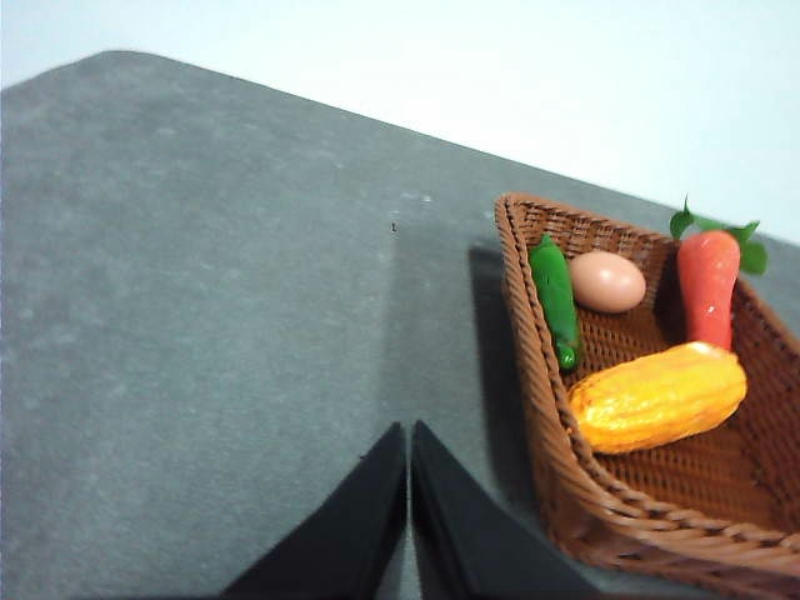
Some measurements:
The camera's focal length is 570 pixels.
Relative to the green pod, which way, left or right in the camera view, is the gripper's sideways misalignment? left
Suppose the green pod gets towed away from the carrot. Which side of the green pod is at the back, right or left? right
Is the left half of the image free of the part of the basket at (540, 375)? yes
